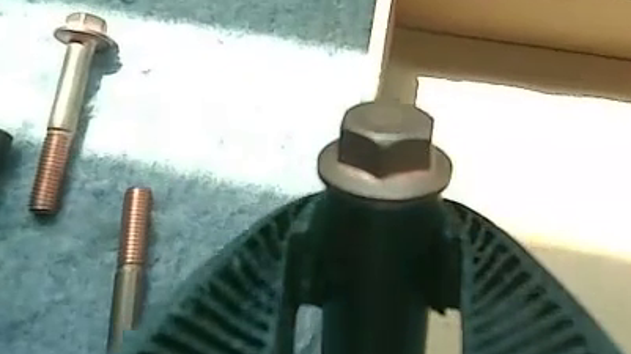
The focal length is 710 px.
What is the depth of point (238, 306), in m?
0.094
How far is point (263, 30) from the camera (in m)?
0.288
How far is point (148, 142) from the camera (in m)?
0.263
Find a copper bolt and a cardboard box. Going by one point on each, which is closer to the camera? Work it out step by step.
Copper bolt: at (82, 32), depth ≈ 26.0 cm
Cardboard box: at (622, 126), depth ≈ 28.7 cm
Depths: 26.0 < 28.7
Answer: copper bolt
